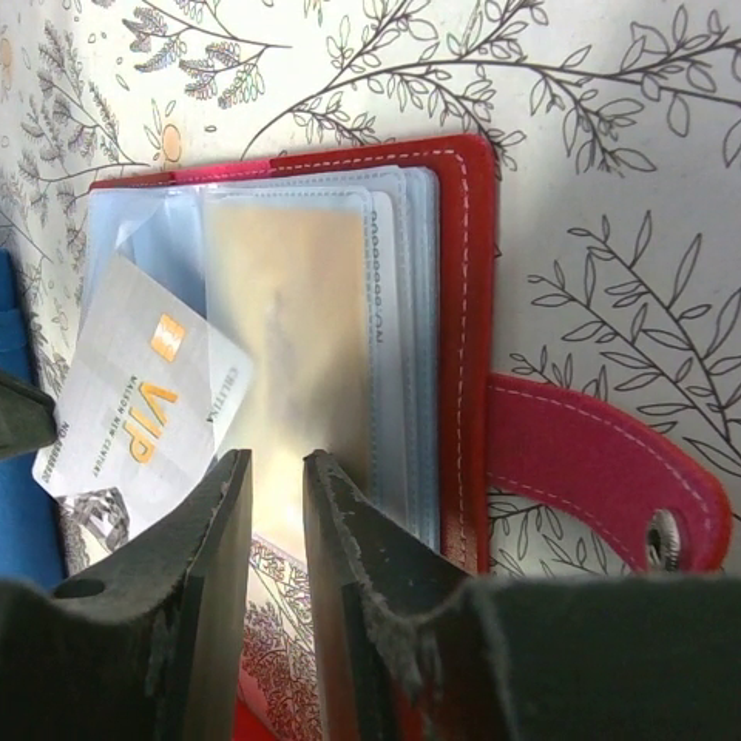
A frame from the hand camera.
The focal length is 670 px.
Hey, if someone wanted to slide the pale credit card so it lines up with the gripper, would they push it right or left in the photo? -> Right
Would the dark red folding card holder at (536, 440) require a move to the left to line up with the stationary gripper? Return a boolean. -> True
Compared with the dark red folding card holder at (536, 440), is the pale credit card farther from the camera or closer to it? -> Farther
